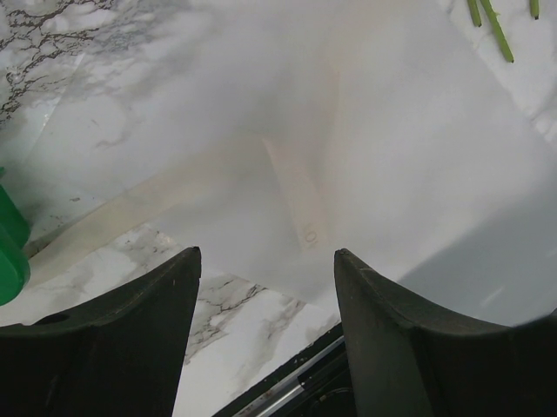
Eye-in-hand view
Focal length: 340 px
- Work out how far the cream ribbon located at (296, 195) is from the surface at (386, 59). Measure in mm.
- ~124 millimetres
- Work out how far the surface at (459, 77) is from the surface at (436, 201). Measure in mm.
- ~107 millimetres
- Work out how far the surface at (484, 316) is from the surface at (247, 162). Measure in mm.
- ~334 millimetres
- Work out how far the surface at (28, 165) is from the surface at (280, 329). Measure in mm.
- ~239 millimetres
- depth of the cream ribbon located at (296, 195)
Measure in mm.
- 275 millimetres.
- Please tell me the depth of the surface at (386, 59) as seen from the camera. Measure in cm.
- Maybe 25.6 centimetres.
